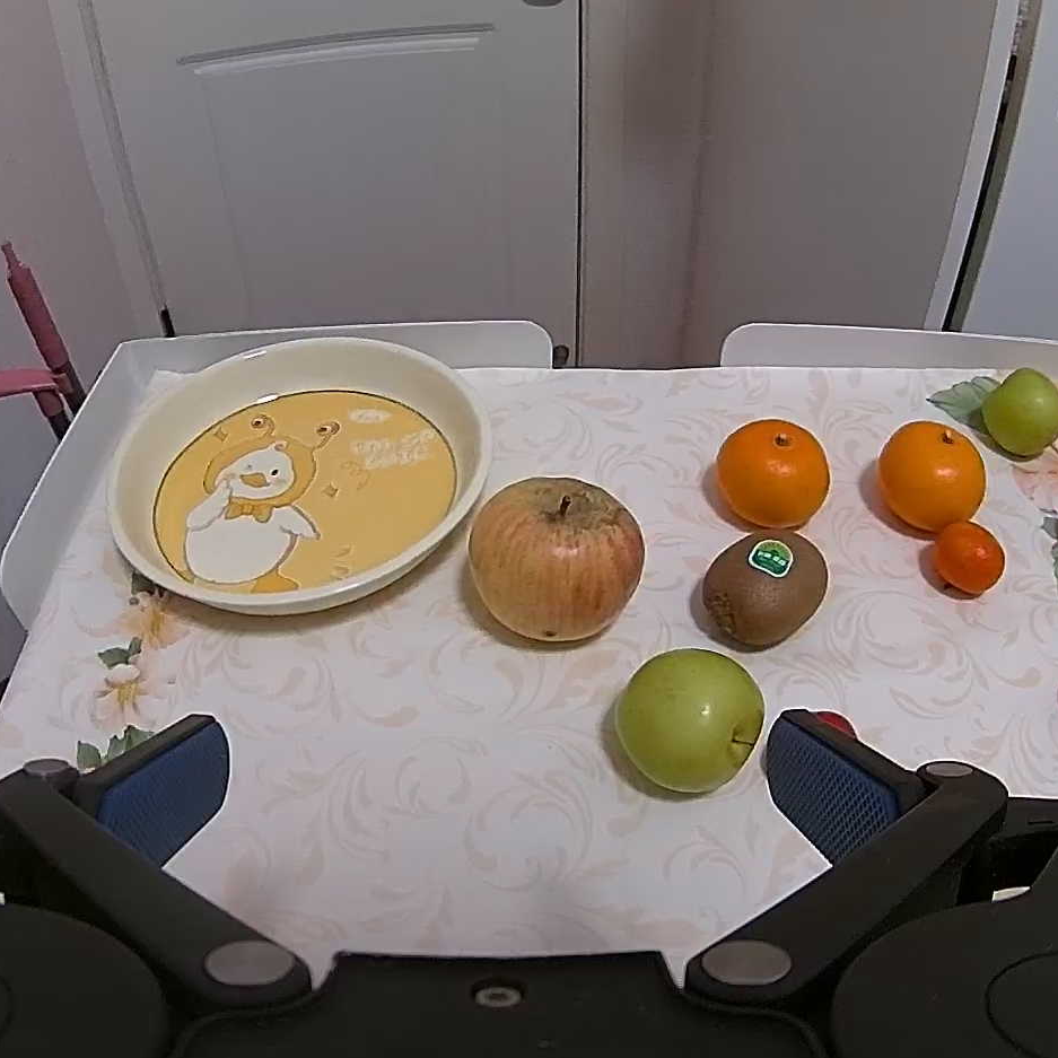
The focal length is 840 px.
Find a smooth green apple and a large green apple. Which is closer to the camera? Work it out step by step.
Smooth green apple: at (1021, 412), depth ≈ 42.7 cm
Large green apple: at (689, 713), depth ≈ 29.4 cm
Comparison: 29.4 < 42.7
Answer: large green apple
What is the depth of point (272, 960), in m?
0.06
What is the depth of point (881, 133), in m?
0.58
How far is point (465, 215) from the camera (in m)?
1.32
